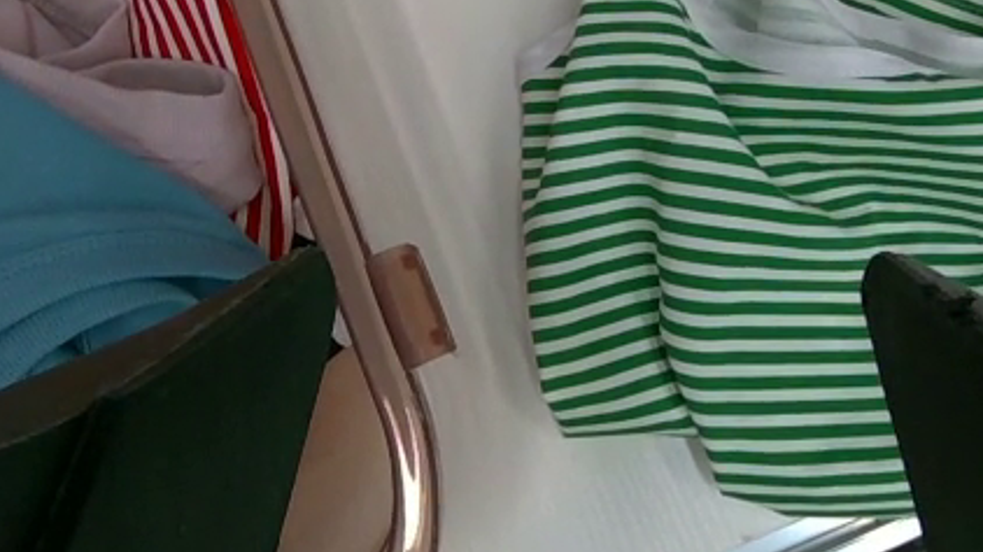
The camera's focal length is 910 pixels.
Operator: Do I correct left or right to get aligned with the blue garment at pixel (33,243)?
Robot: left
Operator: How far does the striped cloth at pixel (772,103) sit to either side of the jaws, in m? A rough figure will do. Leave out the unit. Use signs: + is right.
Robot: 0.06
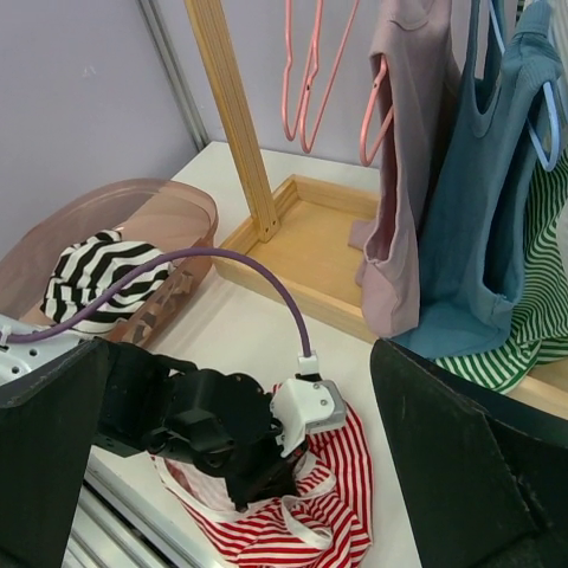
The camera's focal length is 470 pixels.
Operator: Do I correct left or right to get aligned with the striped cloth at pixel (318,527)?
Robot: right
Operator: How far does the blue garment at pixel (488,237) sit to either side of the jaws, in m? A rough figure will do. Leave out the unit. Positive means right.
Robot: 0.20
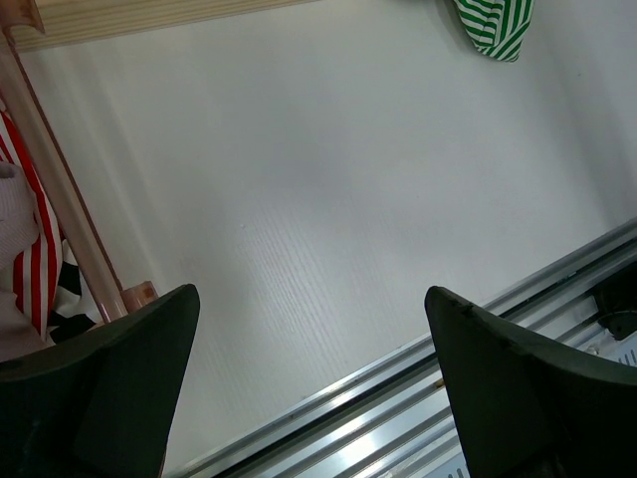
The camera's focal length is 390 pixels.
Operator: Do I correct left or right to get aligned with the red-striped garment at pixel (36,266)?
Robot: left
Operator: How far does the striped cloth at pixel (496,24) sit to either side of the jaws, in m? A rough figure will do. Leave out the unit. Use signs: + is right.
Robot: 0.17
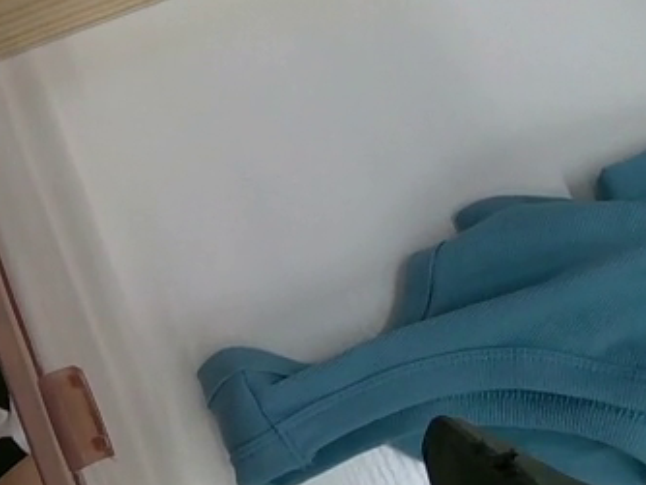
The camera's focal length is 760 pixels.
Operator: Do I correct left or right to get aligned with the blue garment at pixel (641,333)?
Robot: right
